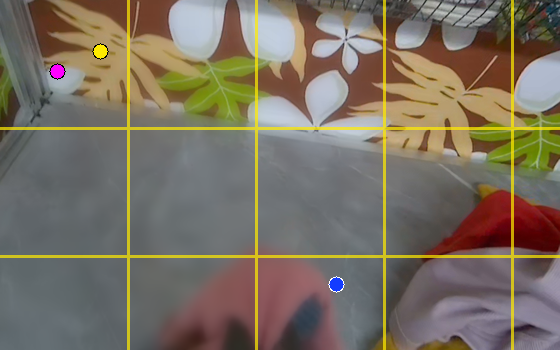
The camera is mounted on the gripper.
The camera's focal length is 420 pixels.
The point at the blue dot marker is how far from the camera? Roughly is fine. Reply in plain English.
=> The distance between the lens and the point at the blue dot marker is 53 centimetres.
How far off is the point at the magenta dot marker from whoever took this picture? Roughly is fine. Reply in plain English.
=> The z-distance from the camera to the point at the magenta dot marker is 67 centimetres.
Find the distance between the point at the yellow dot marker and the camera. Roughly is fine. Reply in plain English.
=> The point at the yellow dot marker lies at roughly 63 centimetres from the camera.
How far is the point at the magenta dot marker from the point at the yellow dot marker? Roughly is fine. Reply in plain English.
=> A string stretched from the point at the magenta dot marker to the point at the yellow dot marker would measure 10 centimetres.
